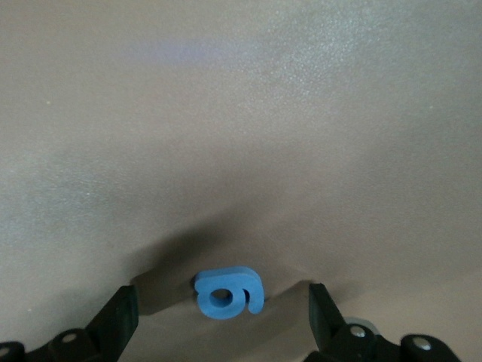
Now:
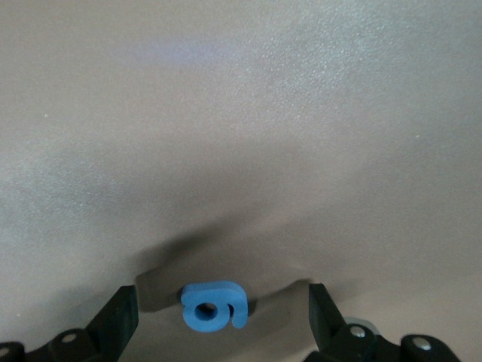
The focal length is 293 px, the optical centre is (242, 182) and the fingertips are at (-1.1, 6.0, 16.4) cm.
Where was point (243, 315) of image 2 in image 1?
[259, 300]
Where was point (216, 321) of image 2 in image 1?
[232, 307]
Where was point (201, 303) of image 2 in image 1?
[216, 289]
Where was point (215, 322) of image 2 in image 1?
[231, 308]
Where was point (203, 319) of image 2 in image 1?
[219, 305]
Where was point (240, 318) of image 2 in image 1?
[256, 303]
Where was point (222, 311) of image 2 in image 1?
[238, 297]
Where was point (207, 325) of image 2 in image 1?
[223, 312]
